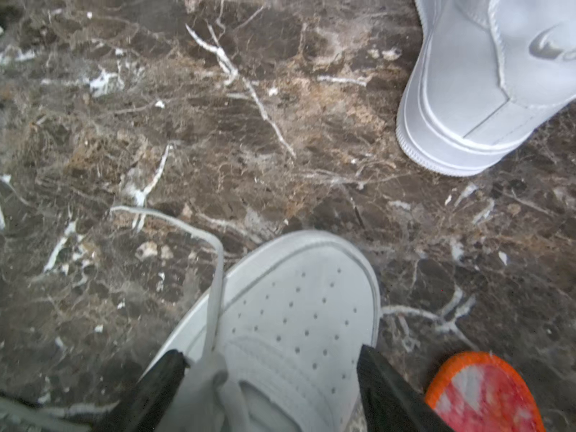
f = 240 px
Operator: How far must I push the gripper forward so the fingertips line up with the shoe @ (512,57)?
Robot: 6.5 cm
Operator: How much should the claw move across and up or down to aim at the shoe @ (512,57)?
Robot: 10.8 cm to the right, 10.1 cm up
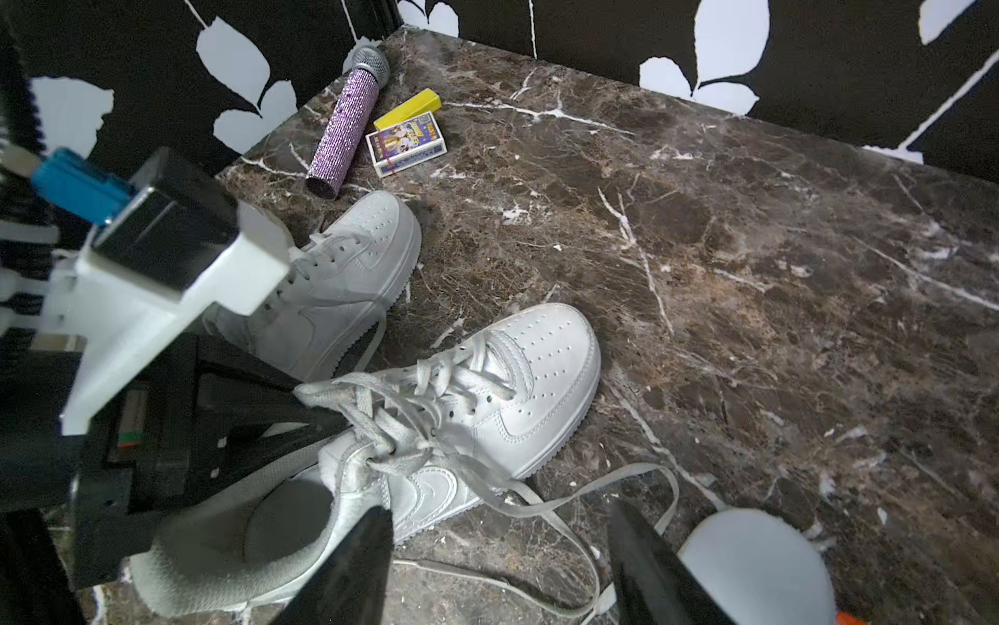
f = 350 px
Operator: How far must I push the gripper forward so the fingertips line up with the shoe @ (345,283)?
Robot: 20.4 cm
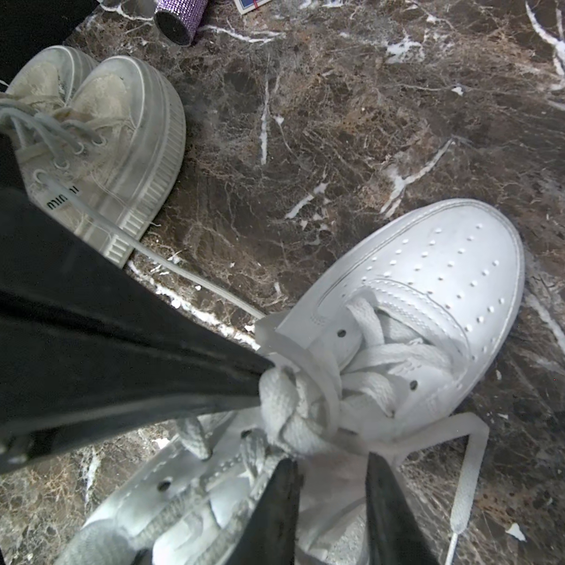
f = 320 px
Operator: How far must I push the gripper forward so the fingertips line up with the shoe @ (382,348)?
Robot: 3.9 cm
